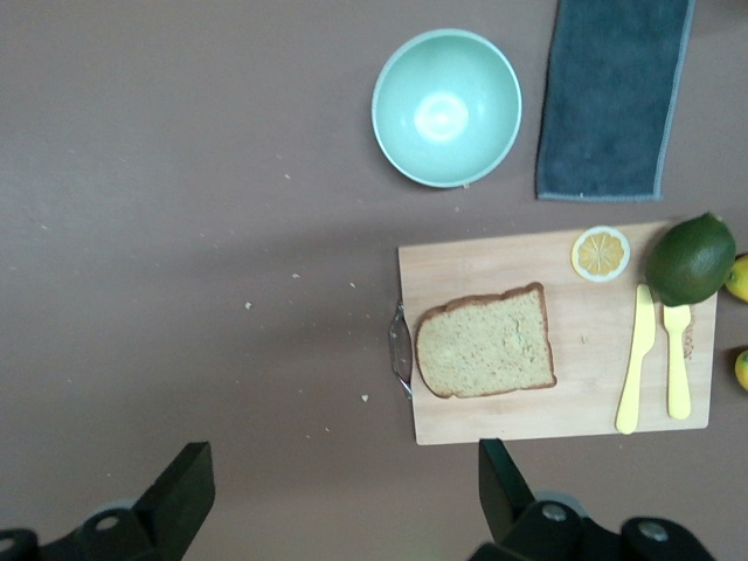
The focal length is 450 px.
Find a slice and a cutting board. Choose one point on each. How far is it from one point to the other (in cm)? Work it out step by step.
Slice: pixel (482, 345), depth ≈ 48.2 cm
Cutting board: pixel (590, 314), depth ≈ 48.3 cm
Offset in the image plane ≈ 12.2 cm
Depth offset = 48.3 - 48.2 = 0.1 cm
Straight-line distance = √(offset in the image plane² + depth offset²) = √(12.2² + 0.1²) = 12.2 cm
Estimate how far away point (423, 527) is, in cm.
57.0
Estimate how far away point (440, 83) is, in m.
0.432
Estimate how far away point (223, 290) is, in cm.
51.3
